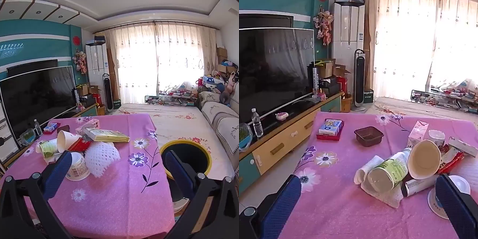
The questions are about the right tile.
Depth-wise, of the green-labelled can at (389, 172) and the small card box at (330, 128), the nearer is the green-labelled can.
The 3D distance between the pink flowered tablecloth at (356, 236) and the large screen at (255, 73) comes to one hundred fifty-five centimetres.
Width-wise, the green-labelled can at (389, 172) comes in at five centimetres.
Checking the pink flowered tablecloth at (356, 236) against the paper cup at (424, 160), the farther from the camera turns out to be the paper cup.
